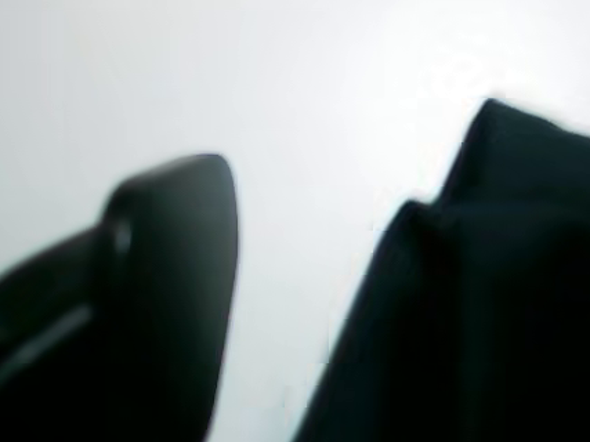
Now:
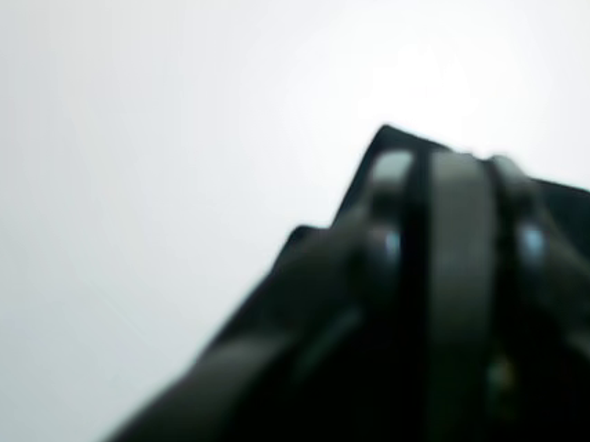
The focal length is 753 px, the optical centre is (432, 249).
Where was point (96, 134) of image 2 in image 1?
[183, 89]
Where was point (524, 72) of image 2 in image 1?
out of view
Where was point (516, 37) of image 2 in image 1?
out of view
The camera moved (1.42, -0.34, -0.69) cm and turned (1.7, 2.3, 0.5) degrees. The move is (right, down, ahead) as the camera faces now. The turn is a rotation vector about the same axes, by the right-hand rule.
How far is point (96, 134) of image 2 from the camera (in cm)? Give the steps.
Same point in image 1: (183, 89)
Lens distortion: small
Corrected for the turn = (183, 89) rotated by (-1.7, -2.3, -0.5) degrees = (149, 112)
Disparity in x = 149 - 96 = 53 px
Pixels from centre = 149 - 432 = -283 px
Depth = (focal length * move right - pixels from centre * move ahead) / disparity = (753 * 1.42 - (-283) * (-0.69)) / 53 = (1069.26 - 195.27) / 53 = 873.99 / 53 = 16.5 cm
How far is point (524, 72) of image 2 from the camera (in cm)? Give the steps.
Same point in image 1: out of view, so can't triangulate
Estimated depth ~ 18.6 cm
